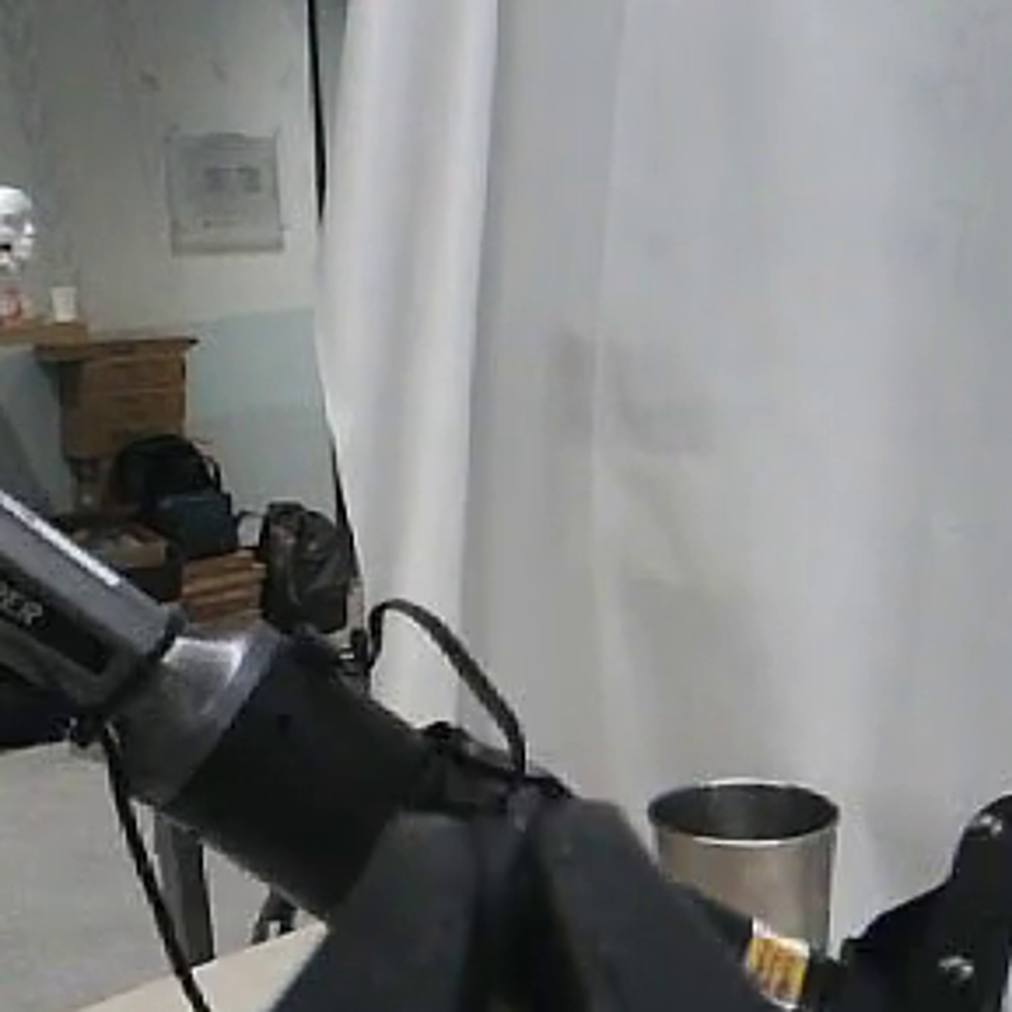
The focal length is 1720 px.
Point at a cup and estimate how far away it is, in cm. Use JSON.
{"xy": [747, 845], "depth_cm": 72.7}
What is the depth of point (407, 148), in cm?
100.6
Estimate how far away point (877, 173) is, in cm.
81.0
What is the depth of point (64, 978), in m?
2.92
